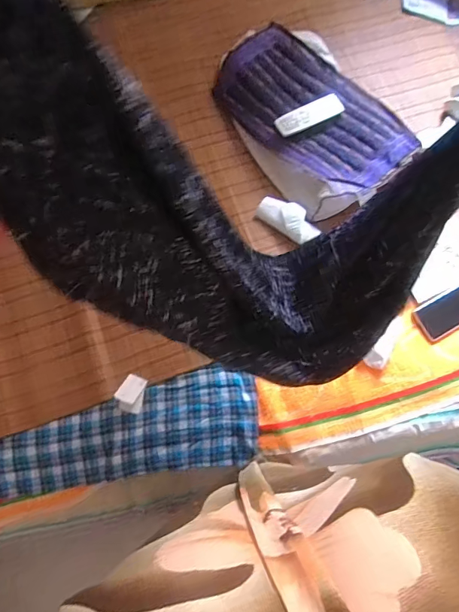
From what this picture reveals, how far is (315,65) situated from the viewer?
107.7 cm

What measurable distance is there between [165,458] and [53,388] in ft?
0.916

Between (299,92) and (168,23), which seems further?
(168,23)

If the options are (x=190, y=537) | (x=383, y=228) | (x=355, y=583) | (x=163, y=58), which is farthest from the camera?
(x=163, y=58)

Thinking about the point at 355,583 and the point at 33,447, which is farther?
the point at 33,447

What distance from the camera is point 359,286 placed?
1.358 feet

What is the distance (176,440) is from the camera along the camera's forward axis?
0.847m

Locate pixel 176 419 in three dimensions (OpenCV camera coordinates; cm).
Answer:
(-10.8, 23.2, 85.3)

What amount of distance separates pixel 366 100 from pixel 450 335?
24.52 inches

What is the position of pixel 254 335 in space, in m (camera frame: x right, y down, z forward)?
(0.023, 0.027, 0.385)

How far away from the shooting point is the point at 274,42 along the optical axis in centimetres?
108.8

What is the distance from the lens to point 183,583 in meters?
0.220

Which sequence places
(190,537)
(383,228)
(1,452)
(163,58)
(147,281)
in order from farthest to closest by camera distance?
(163,58) > (1,452) > (383,228) > (190,537) > (147,281)

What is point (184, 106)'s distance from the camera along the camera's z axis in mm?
1163

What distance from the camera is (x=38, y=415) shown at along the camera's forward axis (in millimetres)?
859

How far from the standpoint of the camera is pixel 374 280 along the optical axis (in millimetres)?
411

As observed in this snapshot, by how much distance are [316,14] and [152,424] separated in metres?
1.276

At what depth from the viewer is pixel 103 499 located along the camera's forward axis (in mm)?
870

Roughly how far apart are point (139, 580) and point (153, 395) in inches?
25.35

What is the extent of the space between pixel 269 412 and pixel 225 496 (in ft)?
1.741

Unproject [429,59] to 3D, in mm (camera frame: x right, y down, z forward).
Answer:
(567, -701, 1191)

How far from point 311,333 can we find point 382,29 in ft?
4.132

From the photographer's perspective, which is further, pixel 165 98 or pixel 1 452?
pixel 165 98
